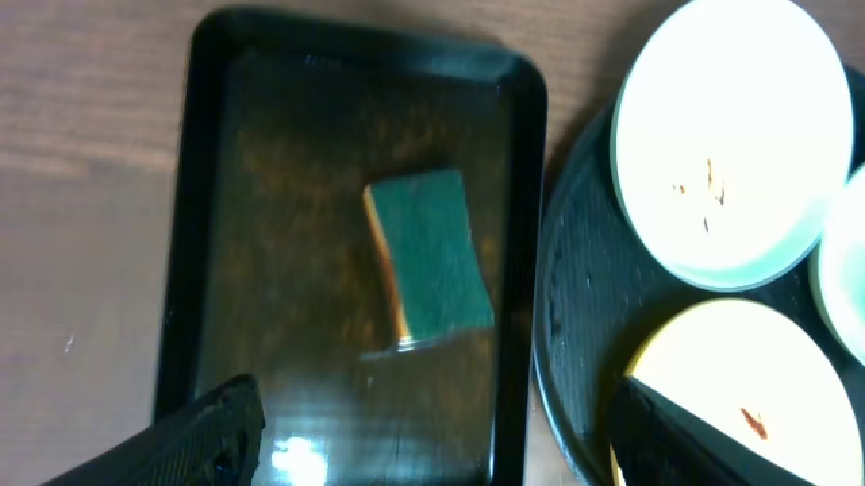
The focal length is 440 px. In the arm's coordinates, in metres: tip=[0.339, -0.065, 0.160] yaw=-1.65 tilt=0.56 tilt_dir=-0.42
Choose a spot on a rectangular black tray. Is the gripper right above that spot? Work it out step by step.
Rectangular black tray: pixel (331, 107)
Where the gripper would land: (375, 320)
Error right in the picture ≈ -0.028 m
Error up in the picture ≈ 0.125 m
Picture right, in the arm's axes = (cos(yaw), sin(yaw)) = (cos(-1.65), sin(-1.65)) = (-0.079, -0.997)
Picture up, in the arm's axes = (-sin(yaw), cos(yaw)) = (0.997, -0.079)
Move = error right × picture right + error up × picture up = -0.028 × (-0.079, -0.997) + 0.125 × (0.997, -0.079) = (0.127, 0.018) m
New position = tip + move = (0.339, -0.065) + (0.127, 0.018) = (0.466, -0.047) m
Distance to move = √(0.127² + 0.018²) = 0.128 m
Lined up (within 0.02 m)? 0.128 ≥ 0.02, so no
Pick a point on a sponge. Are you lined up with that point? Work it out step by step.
Sponge: pixel (415, 203)
Where the gripper would land: (375, 320)
Error right in the picture ≈ 0.018 m
Error up in the picture ≈ 0.066 m
Picture right, in the arm's axes = (cos(yaw), sin(yaw)) = (cos(-1.65), sin(-1.65)) = (-0.079, -0.997)
Picture up, in the arm's axes = (-sin(yaw), cos(yaw)) = (0.997, -0.079)
Move = error right × picture right + error up × picture up = 0.018 × (-0.079, -0.997) + 0.066 × (0.997, -0.079) = (0.064, -0.023) m
New position = tip + move = (0.339, -0.065) + (0.064, -0.023) = (0.403, -0.088) m
Distance to move = √(0.064² + (-0.023)²) = 0.068 m
Lined up (within 0.02 m)? 0.068 ≥ 0.02, so no
